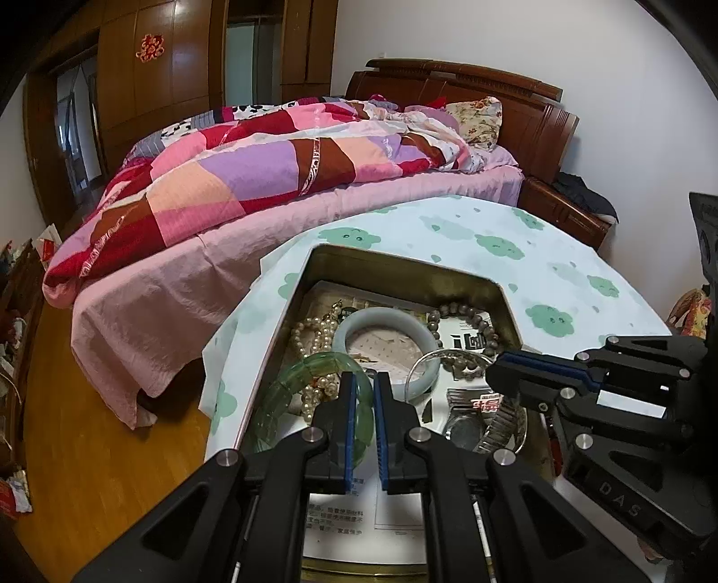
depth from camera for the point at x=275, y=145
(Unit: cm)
64.7 centimetres
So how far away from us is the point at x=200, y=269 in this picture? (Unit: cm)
54.2 centimetres
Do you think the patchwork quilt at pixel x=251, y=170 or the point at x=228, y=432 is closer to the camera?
the point at x=228, y=432
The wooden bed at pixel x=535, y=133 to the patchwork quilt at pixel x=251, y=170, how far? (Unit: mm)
1483 millimetres
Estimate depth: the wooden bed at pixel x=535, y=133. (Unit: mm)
1083 millimetres
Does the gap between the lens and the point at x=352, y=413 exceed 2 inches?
yes
